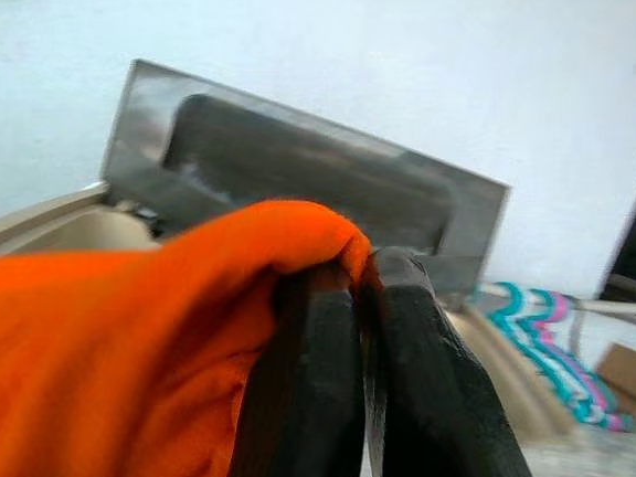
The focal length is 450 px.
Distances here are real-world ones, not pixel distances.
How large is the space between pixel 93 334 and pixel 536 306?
0.644 m

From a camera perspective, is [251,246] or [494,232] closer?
[251,246]

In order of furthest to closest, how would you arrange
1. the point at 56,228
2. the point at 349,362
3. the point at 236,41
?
the point at 236,41 > the point at 56,228 > the point at 349,362

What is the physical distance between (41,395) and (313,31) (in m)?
0.595

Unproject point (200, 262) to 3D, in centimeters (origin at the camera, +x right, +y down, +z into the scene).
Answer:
(-1.9, 0.4, 7.1)

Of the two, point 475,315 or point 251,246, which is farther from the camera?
point 475,315

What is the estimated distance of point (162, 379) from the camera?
73 millimetres

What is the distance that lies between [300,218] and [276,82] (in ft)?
1.807

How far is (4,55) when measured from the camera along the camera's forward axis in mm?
535

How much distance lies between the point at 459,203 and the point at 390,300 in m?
0.402

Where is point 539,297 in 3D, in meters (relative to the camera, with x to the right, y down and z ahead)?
(0.316, 0.084, 0.637)

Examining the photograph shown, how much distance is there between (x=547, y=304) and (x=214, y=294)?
2.154 feet

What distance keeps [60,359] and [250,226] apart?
0.119 ft

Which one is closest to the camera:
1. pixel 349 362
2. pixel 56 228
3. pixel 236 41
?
pixel 349 362

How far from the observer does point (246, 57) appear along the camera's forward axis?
0.574m

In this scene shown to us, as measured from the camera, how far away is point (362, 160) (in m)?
0.443

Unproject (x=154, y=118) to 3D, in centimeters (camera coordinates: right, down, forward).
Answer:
(-15.2, -11.1, 41.4)

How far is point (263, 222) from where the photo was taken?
0.074m

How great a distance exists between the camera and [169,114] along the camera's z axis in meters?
0.417

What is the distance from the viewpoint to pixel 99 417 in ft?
0.224

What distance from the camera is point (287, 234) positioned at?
73mm

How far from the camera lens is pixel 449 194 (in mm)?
446

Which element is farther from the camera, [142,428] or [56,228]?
[56,228]
